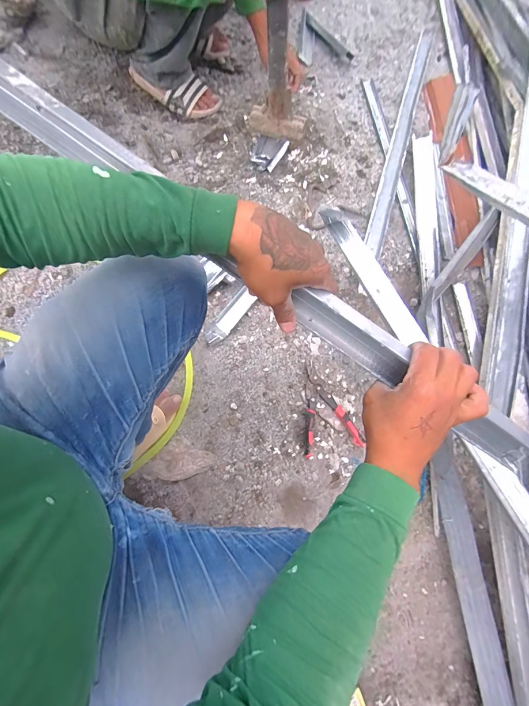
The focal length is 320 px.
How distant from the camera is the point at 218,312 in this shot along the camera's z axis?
0.82 meters

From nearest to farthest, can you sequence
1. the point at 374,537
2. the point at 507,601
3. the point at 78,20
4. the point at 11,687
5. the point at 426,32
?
the point at 11,687 → the point at 374,537 → the point at 507,601 → the point at 78,20 → the point at 426,32

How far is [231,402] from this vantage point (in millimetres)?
769

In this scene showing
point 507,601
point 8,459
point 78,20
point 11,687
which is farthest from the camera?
point 78,20

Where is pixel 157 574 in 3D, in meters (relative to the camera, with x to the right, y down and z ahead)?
(-0.126, 0.259, 0.376)

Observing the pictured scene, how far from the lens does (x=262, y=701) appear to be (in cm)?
24.6

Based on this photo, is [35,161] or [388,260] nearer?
[35,161]

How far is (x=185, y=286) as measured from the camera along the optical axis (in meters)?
0.40

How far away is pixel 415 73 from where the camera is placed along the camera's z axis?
1.05 metres

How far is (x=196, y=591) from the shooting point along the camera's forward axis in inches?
13.90

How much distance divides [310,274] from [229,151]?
0.86 meters

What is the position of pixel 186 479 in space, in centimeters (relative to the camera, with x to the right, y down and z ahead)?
(-17.3, 28.0, 71.4)

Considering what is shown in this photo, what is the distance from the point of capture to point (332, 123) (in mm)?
1019

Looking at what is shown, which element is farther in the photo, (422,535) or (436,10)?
(436,10)

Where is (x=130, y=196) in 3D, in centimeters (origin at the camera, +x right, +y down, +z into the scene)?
(-11.2, -13.0, 26.8)

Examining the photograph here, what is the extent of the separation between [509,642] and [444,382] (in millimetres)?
685

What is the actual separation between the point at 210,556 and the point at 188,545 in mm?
34

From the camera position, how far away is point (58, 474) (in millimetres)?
311

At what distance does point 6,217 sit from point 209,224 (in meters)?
0.16

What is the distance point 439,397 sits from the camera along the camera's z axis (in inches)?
12.45

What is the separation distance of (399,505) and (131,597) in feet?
1.03

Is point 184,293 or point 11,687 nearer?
point 11,687

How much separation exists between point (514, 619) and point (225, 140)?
1361 millimetres
